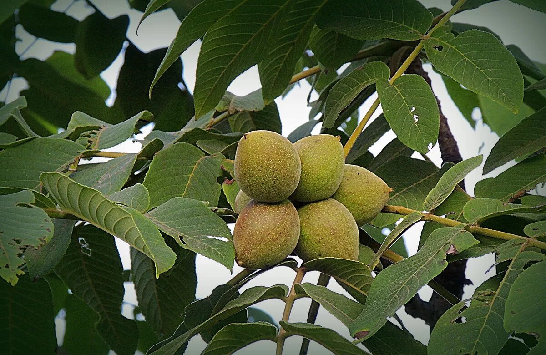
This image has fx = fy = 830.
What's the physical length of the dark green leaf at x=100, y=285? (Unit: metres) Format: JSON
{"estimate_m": 0.105}
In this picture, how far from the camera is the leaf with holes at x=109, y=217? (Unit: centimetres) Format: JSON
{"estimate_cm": 46.7}
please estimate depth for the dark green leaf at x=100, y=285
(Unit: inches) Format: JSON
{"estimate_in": 25.5}
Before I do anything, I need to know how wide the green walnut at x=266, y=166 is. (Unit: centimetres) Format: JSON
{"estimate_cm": 4.3}
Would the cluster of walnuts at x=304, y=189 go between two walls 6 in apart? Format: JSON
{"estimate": true}
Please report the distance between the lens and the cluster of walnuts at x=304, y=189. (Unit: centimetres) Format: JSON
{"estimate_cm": 56.4}
